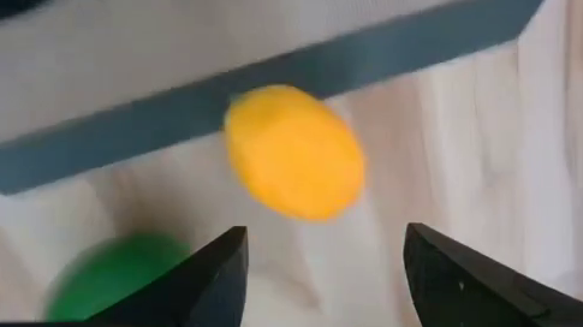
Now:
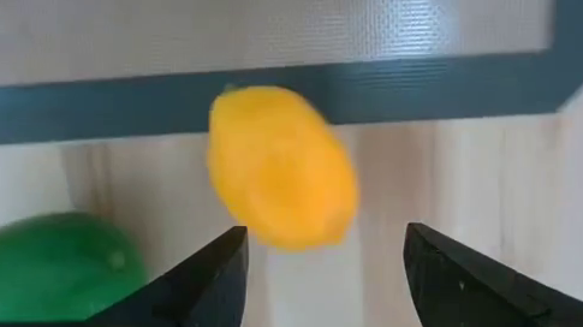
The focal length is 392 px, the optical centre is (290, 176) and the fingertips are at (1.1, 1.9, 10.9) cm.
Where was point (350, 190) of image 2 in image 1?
[358, 163]
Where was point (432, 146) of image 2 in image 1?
[414, 96]
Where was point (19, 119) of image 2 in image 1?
[42, 163]
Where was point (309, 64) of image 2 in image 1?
[299, 48]
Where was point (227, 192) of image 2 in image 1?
[254, 188]
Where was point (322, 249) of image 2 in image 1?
[342, 212]
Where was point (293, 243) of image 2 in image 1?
[318, 216]
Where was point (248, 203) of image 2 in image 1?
[275, 194]
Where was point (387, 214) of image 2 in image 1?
[388, 167]
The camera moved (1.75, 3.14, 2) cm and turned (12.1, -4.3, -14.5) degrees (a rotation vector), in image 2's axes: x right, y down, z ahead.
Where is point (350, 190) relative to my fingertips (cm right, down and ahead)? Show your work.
Same point in image 1: (358, 163)
Lens distortion: small
Without the rotation = (358, 163) rotated by (-12.1, 4.3, 14.5) degrees = (381, 268)
Shift in y = 268 − 190 = 78 px
Pixels from centre = 268 − 176 = 92 px
Depth = (focal length × move down − pixels from centre × move ahead) ÷ shift = (392 × 3.14 − 92 × 2) ÷ 78 = (1230.88 − 184) ÷ 78 = 1046.88 ÷ 78 = 13.4 cm
Right of the camera = (x − centre x) × depth ÷ focal length = (350 − 290) × 13.4 ÷ 392 = 2.1 cm
Down from the camera = (y − centre y) × depth ÷ focal length = (190 − 176) × 13.4 ÷ 392 = 0.5 cm
From the fingertips = (right, down, depth) − fingertips = (2.1, 0.5, 13.4) − (1.1, 1.9, 10.9) = (1.0, -1.4, 2.5) cm
Between the fingers? no
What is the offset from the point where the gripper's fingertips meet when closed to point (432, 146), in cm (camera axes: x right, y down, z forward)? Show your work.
Same point in image 1: (414, 96)
Lens distortion: small
Without the rotation = (414, 96) rotated by (-12.1, 4.3, 14.5) degrees = (451, 216)
Shift in y = 216 − 146 = 70 px
Pixels from centre = 216 − 176 = 40 px
Depth = (focal length × move down − pixels from centre × move ahead) ÷ shift = (392 × 3.14 − 40 × 2) ÷ 70 = (1230.88 − 80) ÷ 70 = 1150.88 ÷ 70 = 16.4 cm
Right of the camera = (x − centre x) × depth ÷ focal length = (432 − 290) × 16.4 ÷ 392 = 5.9 cm
Down from the camera = (y − centre y) × depth ÷ focal length = (146 − 176) × 16.4 ÷ 392 = -1.3 cm
From the fingertips = (right, down, depth) − fingertips = (5.9, -1.3, 16.4) − (1.1, 1.9, 10.9) = (4.8, -3.2, 5.5) cm
Between the fingers? no
